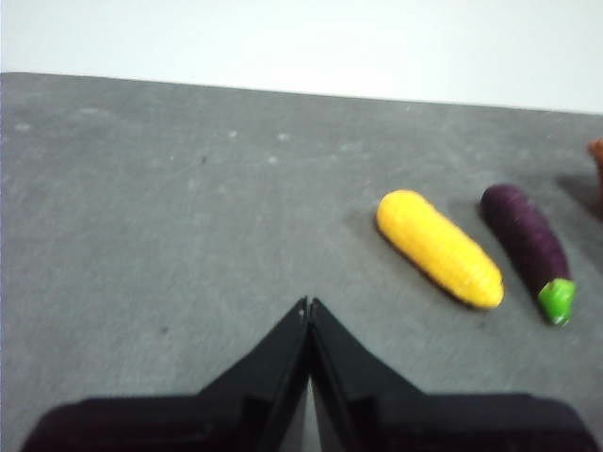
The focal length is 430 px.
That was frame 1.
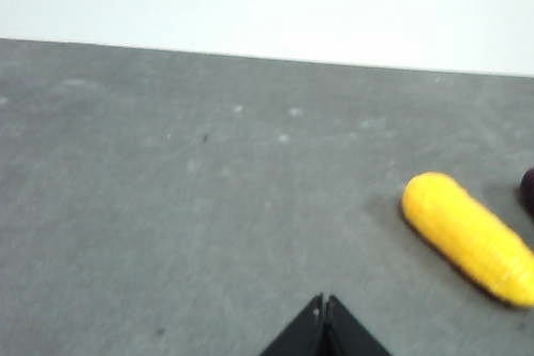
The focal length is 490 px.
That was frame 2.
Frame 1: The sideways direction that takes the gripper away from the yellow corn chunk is left.
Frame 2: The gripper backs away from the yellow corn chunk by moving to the left.
